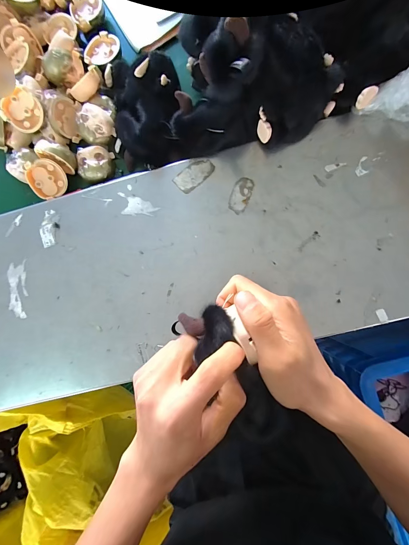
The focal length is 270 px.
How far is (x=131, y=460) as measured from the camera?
0.774ft

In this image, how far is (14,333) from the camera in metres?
0.325

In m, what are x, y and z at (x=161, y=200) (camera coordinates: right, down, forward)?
(-0.052, -0.087, 0.323)

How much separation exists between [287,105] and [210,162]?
9.9 centimetres

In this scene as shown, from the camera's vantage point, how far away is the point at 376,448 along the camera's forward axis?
222 millimetres

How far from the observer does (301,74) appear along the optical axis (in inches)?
10.19

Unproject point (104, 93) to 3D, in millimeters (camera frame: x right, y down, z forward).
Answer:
(-134, -240, 358)

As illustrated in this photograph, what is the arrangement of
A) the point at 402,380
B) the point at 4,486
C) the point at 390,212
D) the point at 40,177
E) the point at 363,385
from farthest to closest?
the point at 4,486, the point at 402,380, the point at 363,385, the point at 40,177, the point at 390,212

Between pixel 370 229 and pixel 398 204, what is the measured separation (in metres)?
0.042

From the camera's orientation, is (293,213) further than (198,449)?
Yes

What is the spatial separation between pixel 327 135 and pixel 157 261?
246 mm

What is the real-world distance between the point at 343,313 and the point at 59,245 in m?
0.344

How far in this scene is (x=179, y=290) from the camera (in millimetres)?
311

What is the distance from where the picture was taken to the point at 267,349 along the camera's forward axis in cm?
20.0

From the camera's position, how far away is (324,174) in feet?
0.995

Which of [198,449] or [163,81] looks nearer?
[198,449]

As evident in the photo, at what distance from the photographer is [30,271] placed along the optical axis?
13.19 inches

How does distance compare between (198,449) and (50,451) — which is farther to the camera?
(50,451)

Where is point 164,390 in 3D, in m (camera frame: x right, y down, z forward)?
(-0.030, 0.089, 0.200)

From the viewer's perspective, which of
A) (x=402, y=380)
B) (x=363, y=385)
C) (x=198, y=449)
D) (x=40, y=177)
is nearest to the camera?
(x=198, y=449)

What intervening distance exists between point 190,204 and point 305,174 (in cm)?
13.7

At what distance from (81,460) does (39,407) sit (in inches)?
6.21

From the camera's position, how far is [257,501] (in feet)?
0.990
